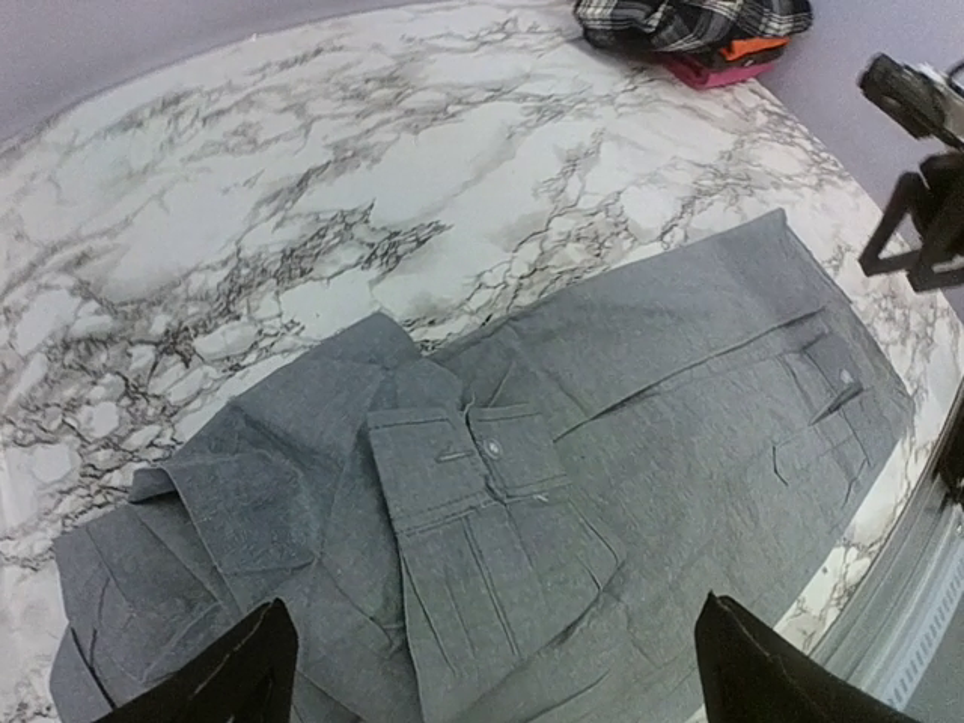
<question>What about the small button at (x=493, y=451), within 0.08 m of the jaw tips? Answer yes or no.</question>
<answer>no</answer>
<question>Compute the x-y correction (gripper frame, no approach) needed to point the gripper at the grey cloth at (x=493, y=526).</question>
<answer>left by 0.1 cm, down by 8.5 cm</answer>
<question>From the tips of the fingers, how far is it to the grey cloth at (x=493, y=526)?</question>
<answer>15.4 cm</answer>
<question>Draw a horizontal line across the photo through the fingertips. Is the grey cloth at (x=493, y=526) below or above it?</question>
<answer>above</answer>
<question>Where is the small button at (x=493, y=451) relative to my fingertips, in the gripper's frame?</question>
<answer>left by 0.1 cm, down by 6.0 cm, forward by 16.0 cm</answer>
